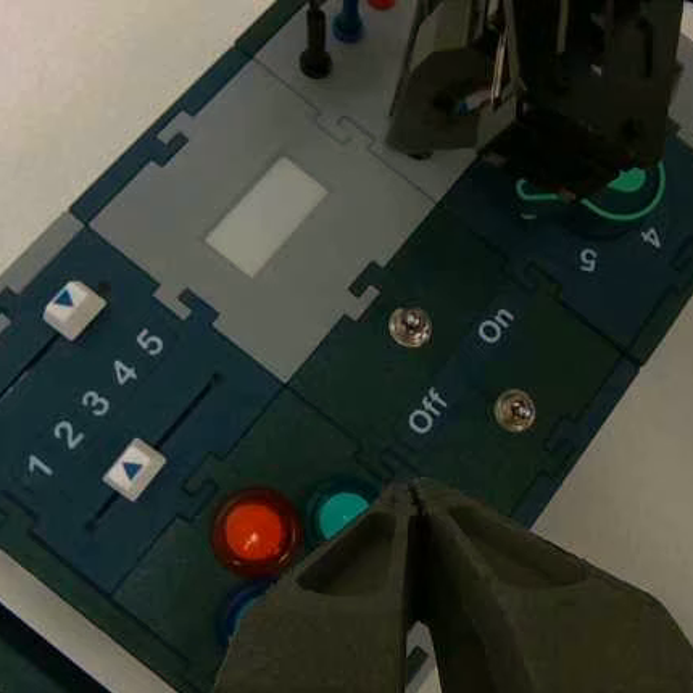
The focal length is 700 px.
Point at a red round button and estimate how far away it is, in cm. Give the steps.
Pixel: (257, 516)
Endpoints: (256, 489), (256, 576)
Apparent size = 576 - 489 = 87 px
True size ≈ 3.1 cm
Distance from the camera = focal length × true size / apparent size = 700 × 3.1 / 87 = 24.9 cm
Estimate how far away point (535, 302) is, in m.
0.288
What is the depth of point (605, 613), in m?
0.080
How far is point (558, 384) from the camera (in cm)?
28.4
